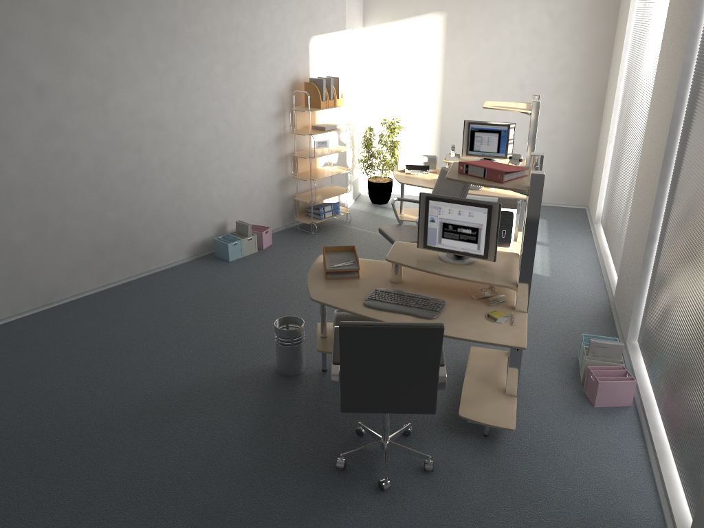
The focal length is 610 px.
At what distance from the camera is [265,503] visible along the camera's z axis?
3190 mm

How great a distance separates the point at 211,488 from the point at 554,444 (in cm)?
199

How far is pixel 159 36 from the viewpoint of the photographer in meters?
5.37

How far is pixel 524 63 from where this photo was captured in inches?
291

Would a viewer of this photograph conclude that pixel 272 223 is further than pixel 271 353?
Yes

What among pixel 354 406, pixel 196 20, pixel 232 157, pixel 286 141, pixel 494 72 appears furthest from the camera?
pixel 494 72

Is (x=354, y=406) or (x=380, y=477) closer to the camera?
(x=354, y=406)

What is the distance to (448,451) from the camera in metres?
3.56

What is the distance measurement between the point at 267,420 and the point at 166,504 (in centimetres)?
83

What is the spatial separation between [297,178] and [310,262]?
1114mm

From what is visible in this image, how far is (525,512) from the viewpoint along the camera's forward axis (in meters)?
3.13

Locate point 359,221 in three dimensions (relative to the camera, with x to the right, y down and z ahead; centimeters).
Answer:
(10, -51, 734)

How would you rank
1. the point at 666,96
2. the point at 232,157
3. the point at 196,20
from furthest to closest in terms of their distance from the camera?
the point at 232,157 → the point at 196,20 → the point at 666,96

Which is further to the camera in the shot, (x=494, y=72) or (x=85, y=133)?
(x=494, y=72)

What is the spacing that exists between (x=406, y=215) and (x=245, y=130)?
6.35 ft

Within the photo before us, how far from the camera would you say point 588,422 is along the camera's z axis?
381 cm

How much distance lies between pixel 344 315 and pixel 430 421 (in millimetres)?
919

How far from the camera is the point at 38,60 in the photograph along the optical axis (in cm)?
470

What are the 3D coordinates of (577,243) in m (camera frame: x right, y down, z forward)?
(2.46, -0.22, 6.67)

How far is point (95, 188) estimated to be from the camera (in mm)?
5306

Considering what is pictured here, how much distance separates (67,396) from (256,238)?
2.74 meters

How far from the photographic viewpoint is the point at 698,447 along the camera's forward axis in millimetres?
2997

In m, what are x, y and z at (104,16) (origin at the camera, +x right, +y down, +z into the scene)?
(-2.02, -2.02, 4.98)
